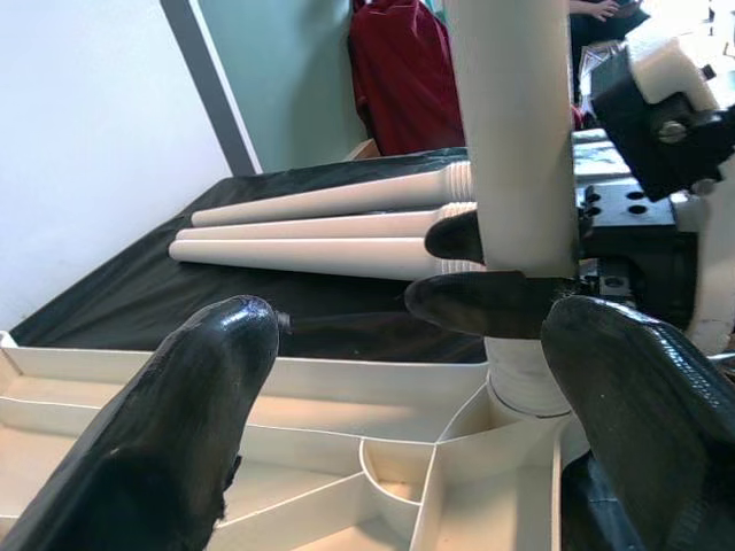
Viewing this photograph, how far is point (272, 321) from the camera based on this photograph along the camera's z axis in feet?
0.327

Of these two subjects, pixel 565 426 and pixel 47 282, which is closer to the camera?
pixel 565 426

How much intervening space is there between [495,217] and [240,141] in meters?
0.861

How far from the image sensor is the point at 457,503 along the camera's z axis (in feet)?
0.715

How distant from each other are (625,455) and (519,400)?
14.6 cm

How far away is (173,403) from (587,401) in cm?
7.1

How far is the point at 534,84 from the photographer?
0.139 m

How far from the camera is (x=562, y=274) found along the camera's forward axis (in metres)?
0.168

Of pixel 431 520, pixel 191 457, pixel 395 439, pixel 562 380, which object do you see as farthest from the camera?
pixel 395 439

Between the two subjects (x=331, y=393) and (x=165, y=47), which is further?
(x=165, y=47)

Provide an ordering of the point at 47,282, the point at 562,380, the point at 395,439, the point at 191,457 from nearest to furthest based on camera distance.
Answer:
the point at 191,457, the point at 562,380, the point at 395,439, the point at 47,282

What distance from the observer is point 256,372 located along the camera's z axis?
9.0cm

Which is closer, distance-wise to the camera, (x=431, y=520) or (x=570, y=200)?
(x=570, y=200)

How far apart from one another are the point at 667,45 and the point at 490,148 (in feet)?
0.177

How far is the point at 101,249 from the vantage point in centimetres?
65.3

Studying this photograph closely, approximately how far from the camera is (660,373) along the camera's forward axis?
6.7 cm

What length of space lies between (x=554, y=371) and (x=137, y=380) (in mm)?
81

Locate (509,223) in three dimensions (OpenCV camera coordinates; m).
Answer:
(0.047, -0.021, 0.164)

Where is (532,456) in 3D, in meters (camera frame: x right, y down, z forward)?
(0.074, 0.084, 0.221)

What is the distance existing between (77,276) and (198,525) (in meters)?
0.670

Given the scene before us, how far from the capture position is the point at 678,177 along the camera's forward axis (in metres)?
0.141

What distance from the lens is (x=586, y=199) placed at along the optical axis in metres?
0.174

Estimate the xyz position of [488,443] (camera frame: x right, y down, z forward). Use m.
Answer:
(0.054, 0.078, 0.222)
